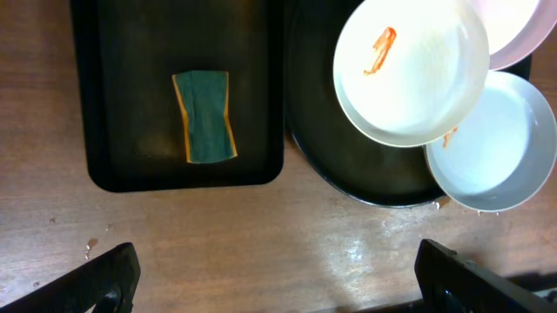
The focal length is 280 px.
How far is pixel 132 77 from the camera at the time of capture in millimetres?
286

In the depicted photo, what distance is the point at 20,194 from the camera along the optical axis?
10.96 inches

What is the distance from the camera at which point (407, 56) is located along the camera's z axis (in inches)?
13.62

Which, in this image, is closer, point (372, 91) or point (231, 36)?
point (231, 36)

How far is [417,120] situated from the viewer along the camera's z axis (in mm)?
362

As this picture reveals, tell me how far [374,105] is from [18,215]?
15.99 inches

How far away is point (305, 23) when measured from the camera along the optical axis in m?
0.319

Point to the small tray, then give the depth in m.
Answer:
(257, 78), 0.317 m

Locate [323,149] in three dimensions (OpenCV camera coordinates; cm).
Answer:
(5.5, -1.0, 35.2)

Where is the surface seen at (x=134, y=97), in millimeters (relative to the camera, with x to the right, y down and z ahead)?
(-149, -61, 289)

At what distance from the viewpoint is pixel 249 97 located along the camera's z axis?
12.54 inches

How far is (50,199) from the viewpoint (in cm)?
28.6

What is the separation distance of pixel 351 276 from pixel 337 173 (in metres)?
0.154

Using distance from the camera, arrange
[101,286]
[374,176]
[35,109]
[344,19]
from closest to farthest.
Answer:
[101,286]
[35,109]
[344,19]
[374,176]

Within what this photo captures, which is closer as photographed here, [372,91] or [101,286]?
[101,286]

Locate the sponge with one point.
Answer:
[204,116]

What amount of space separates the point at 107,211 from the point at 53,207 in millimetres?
50

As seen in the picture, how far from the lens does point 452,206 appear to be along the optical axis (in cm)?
42.2

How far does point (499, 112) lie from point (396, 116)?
0.167 m
